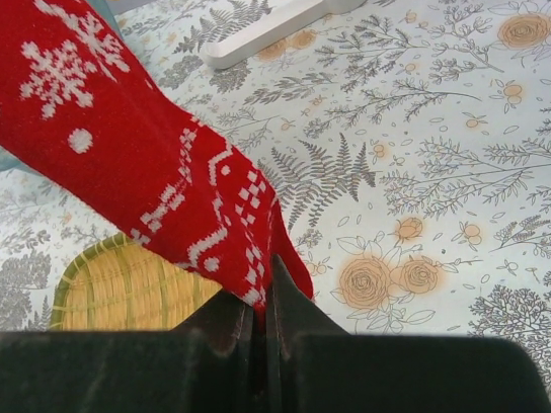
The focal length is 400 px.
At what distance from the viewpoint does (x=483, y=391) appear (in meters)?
0.032

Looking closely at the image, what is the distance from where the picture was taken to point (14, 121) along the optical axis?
6.8cm

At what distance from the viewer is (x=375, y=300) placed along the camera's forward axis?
306 millimetres

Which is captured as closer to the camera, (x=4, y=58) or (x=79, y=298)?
(x=4, y=58)

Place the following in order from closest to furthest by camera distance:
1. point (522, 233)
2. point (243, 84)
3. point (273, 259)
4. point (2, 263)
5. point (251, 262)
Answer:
point (251, 262) → point (273, 259) → point (522, 233) → point (243, 84) → point (2, 263)

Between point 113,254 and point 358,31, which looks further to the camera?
point 358,31

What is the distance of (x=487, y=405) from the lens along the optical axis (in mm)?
31

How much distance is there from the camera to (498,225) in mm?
293

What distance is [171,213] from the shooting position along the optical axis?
0.083 metres

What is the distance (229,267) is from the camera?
0.304ft

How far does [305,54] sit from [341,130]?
0.407 feet

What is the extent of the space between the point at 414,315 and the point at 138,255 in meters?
0.266

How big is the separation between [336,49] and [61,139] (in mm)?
415

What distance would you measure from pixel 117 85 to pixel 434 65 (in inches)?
14.36

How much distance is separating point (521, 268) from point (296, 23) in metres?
0.355

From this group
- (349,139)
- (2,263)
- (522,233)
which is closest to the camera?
(522,233)

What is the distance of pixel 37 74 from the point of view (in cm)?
6.8

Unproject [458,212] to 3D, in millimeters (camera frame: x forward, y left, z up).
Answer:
(309, -141, -4)

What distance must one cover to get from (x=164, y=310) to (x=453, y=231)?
26.1 cm

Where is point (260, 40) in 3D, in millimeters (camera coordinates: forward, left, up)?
(482, 18, 200)

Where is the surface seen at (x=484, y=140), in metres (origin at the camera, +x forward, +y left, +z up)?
(0.326, -0.170, 0.054)

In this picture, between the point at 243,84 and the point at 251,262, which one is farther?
the point at 243,84

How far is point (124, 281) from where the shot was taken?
1.324ft
